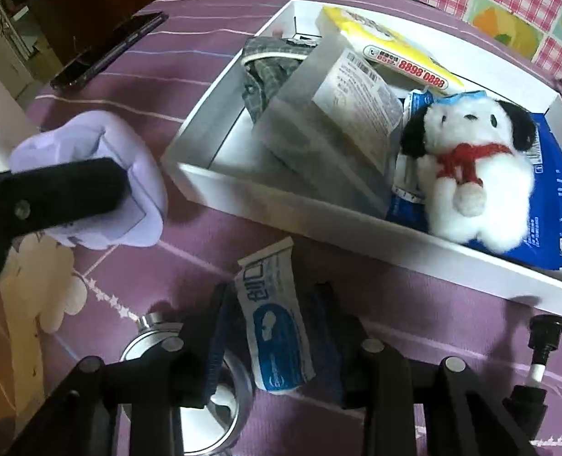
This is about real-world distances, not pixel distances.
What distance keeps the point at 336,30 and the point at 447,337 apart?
0.17m

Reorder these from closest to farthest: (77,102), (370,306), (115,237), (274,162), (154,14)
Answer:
(115,237), (370,306), (274,162), (77,102), (154,14)

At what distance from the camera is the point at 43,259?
14.4 cm

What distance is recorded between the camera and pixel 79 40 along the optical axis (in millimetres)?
658

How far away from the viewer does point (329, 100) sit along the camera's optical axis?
0.345 feet

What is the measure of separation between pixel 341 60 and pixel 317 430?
0.555 feet

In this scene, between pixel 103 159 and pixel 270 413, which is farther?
pixel 270 413

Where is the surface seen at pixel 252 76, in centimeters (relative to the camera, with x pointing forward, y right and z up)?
(13.7, -1.5, 8.3)

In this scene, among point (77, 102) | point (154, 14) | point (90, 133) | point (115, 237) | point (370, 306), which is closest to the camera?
point (90, 133)

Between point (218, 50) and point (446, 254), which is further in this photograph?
point (218, 50)

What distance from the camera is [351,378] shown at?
66 millimetres

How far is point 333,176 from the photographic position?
10.9 centimetres

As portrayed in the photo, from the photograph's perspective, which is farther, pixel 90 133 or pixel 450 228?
pixel 450 228

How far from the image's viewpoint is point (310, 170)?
10.7 centimetres

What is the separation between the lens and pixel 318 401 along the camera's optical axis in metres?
0.11

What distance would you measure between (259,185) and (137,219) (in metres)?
0.05

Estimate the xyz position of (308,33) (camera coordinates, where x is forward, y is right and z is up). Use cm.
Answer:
(21.0, 2.7, 17.6)

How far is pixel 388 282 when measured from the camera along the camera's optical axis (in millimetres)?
127

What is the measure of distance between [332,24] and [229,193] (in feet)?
0.39

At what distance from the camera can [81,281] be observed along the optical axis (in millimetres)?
137

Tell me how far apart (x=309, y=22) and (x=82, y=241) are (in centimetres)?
24.0

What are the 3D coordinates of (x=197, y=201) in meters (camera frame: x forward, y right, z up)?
(0.146, -0.045, 0.014)

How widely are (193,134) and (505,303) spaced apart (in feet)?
0.63
